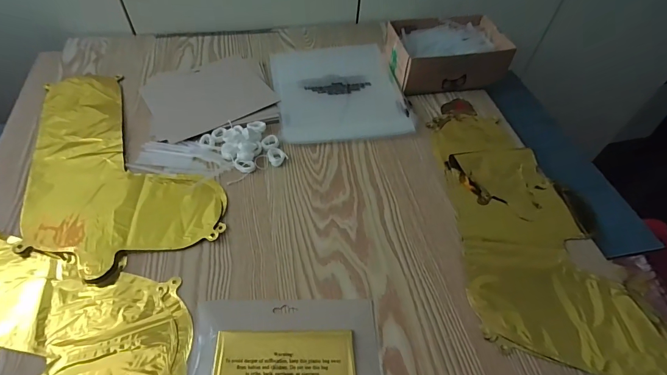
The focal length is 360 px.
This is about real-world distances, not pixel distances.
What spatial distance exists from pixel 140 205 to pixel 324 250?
0.255 meters

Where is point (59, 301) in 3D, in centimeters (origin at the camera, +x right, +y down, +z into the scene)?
(-30.9, 12.8, 38.0)

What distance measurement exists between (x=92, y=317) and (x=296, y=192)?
28.3 centimetres

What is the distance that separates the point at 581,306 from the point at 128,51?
2.754 ft

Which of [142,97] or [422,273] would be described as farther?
[142,97]

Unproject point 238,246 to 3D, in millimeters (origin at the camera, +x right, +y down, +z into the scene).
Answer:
(-120, 74, 443)

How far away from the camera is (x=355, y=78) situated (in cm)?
65.5

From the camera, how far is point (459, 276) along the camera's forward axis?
439 mm

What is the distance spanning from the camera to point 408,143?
1.887 ft

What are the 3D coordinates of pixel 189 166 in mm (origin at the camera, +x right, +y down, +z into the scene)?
(-213, -30, 520)

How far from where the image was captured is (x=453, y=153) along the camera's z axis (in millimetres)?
559

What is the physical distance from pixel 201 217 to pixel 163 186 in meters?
0.083

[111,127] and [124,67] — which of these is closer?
[111,127]

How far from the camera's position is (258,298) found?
1.316 ft

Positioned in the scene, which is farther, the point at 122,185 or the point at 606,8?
the point at 606,8

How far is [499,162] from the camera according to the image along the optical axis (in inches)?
21.49

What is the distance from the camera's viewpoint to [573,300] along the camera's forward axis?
42.2cm

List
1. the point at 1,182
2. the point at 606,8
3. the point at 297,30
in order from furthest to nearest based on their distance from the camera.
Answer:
1. the point at 606,8
2. the point at 297,30
3. the point at 1,182

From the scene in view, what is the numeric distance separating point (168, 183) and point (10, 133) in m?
0.283

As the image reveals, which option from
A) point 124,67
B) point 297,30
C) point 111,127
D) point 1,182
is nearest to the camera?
point 1,182

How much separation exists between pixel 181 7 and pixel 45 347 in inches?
25.29

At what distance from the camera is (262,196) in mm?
495

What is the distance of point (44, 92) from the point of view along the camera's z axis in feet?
1.965
